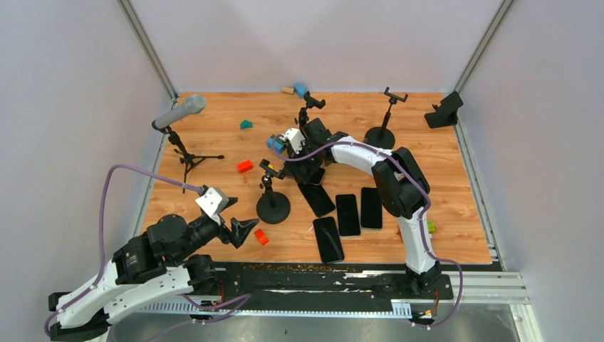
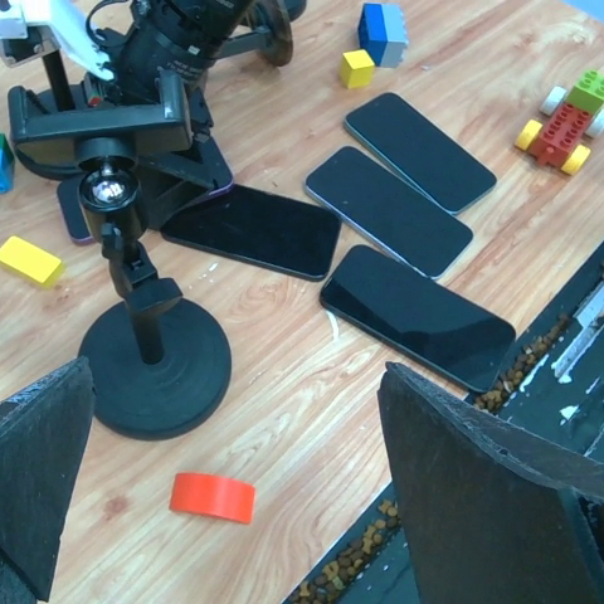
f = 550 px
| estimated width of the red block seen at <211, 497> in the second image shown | 2.5 cm. |
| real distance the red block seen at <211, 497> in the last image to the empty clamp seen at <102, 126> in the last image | 23.6 cm. |
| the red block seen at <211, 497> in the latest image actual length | 5.5 cm. |
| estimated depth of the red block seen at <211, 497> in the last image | 34.8 cm. |
